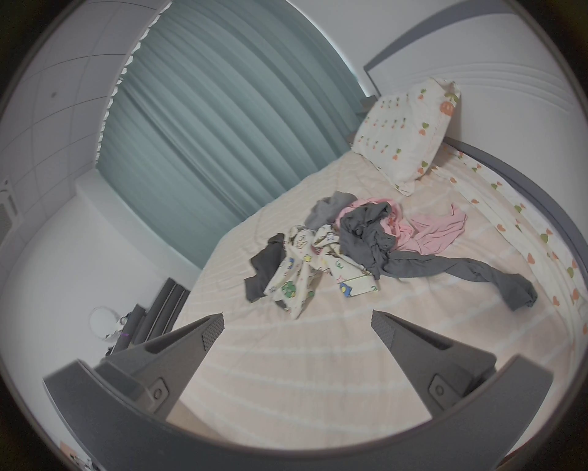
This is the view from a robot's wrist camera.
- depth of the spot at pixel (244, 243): 1089 mm.
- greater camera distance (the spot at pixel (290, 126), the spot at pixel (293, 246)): The spot at pixel (290, 126).
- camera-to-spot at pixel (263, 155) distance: 1387 mm.
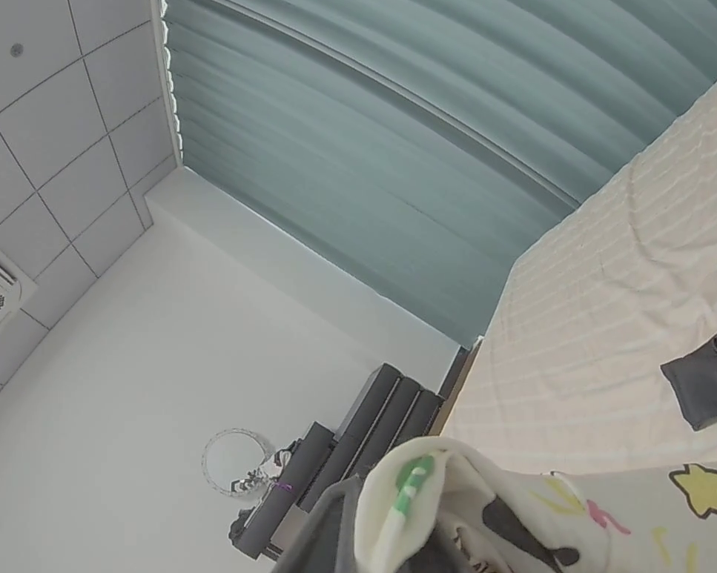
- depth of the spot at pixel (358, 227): 2581 mm.
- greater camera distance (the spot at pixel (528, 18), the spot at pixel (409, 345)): The spot at pixel (409, 345).
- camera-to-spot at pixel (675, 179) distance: 770 mm.
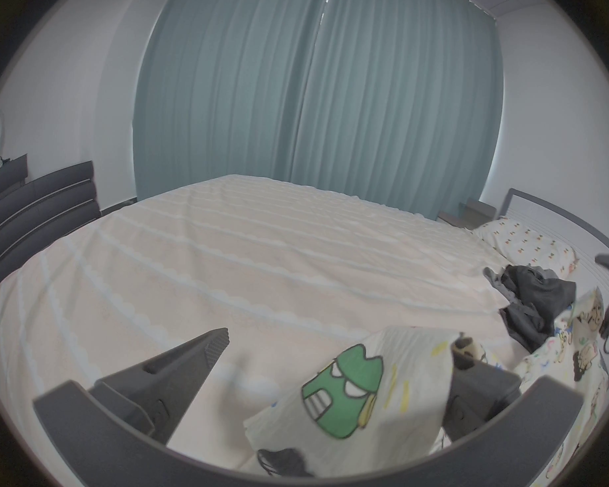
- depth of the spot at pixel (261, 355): 133 mm.
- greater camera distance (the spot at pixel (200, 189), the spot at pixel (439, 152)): The spot at pixel (439, 152).
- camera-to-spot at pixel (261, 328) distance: 159 mm.
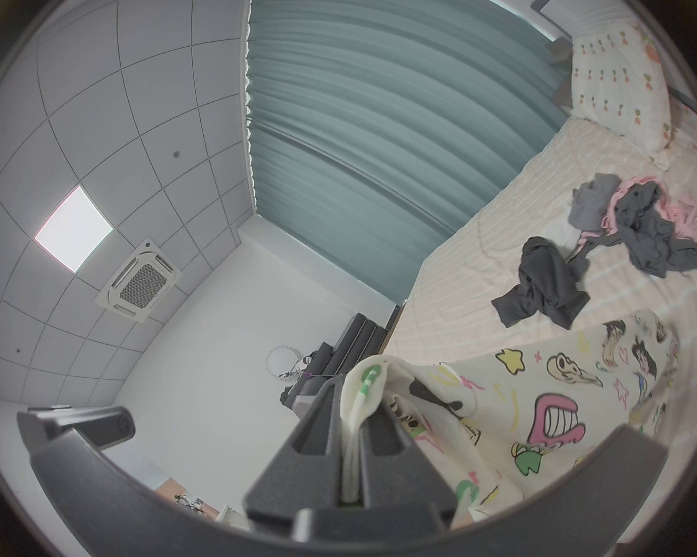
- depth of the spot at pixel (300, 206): 2519 mm.
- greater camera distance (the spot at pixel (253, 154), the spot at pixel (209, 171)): The spot at pixel (253, 154).
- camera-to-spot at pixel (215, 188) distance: 2067 mm.
